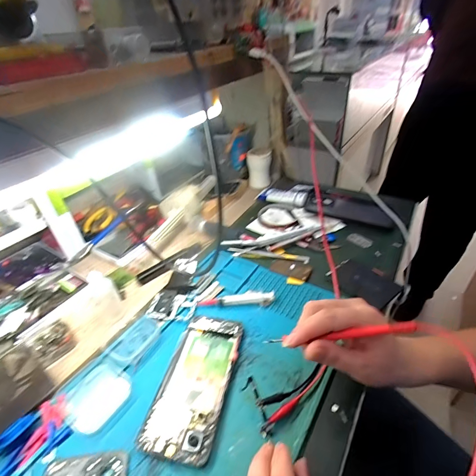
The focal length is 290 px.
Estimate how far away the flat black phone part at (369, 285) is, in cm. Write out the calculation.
Edge pixels: (337, 268), (393, 299)
Physical span across the line of sight ≈ 9.4 cm
Span in pixels = √((393 - 337)² + (299 - 268)²) = 64 px
Depth = focal length × physical span / span in pixels = 290 × 9.4 / 64 = 42.6 cm
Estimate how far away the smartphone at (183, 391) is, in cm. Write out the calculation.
Edge pixels: (212, 318), (171, 461)
Physical span across the line of sight ≈ 16.8 cm
Span in pixels = √((212 - 171)² + (461 - 318)²) = 149 px
Depth = focal length × physical span / span in pixels = 290 × 16.8 / 149 = 32.7 cm
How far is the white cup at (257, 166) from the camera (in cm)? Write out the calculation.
Edge pixels: (260, 148), (260, 190)
Physical span across the line of sight ≈ 10.0 cm
Span in pixels = 190 - 148 = 42 px
Depth = focal length × physical span / span in pixels = 290 × 10.0 / 42 = 69.0 cm
